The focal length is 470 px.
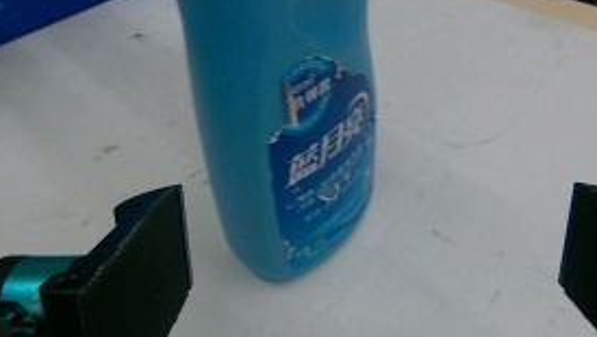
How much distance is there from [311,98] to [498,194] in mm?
146

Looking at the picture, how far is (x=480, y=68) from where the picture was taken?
349 millimetres

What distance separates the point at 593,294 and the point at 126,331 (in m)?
0.086

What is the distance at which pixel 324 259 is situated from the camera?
0.783ft

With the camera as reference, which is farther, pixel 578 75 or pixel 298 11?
pixel 578 75

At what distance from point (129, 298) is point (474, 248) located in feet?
0.653

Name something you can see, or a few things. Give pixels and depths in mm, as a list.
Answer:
- bottle (285, 83): 160 mm

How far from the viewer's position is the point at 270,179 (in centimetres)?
18.0

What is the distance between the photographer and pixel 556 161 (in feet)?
0.900

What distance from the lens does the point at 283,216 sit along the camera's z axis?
0.642 ft

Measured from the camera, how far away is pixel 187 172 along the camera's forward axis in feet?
0.957

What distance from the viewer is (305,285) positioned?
229 millimetres

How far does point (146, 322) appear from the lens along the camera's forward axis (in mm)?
82

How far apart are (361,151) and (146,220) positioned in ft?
0.477

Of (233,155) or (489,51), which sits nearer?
(233,155)

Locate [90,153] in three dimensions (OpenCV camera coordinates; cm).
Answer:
(-13.3, -1.0, 31.0)

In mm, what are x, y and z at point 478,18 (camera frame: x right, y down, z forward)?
(156, -129, 402)

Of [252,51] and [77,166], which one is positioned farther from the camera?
[77,166]
